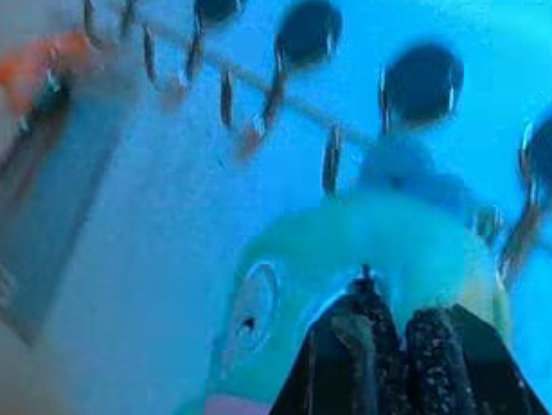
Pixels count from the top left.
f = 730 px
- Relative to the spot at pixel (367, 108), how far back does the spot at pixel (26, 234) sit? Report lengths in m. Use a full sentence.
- Behind the spot at pixel (367, 108), at a greater camera distance, sits the spot at pixel (26, 234), by 0.083 m.
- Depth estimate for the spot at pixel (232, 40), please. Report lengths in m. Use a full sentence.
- The camera is separated from the spot at pixel (232, 40) by 0.224 m.
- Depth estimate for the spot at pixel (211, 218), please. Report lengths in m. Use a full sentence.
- The spot at pixel (211, 218) appears at a camera distance of 0.206 m.
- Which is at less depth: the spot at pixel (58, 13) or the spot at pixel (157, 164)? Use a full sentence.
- Weighing the spot at pixel (58, 13) against the spot at pixel (157, 164) for camera distance, the nearer is the spot at pixel (157, 164).
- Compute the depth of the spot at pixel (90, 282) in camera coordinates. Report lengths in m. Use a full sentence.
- The spot at pixel (90, 282) appears at a camera distance of 0.232 m.
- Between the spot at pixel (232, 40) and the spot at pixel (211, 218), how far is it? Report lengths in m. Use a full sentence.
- Measured in 3D, the distance from the spot at pixel (211, 218) to the spot at pixel (232, 40) is 0.057 m.
